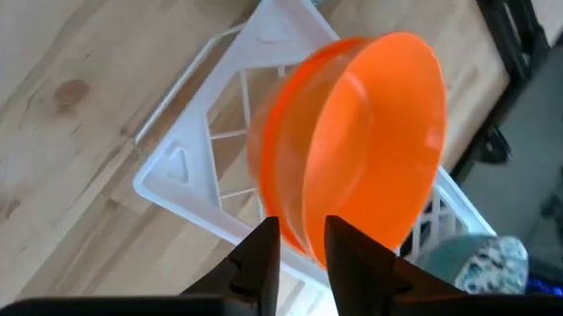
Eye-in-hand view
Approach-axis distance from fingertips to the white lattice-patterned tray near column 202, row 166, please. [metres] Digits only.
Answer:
0.072
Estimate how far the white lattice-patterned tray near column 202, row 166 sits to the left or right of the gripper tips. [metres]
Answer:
left: 0.052
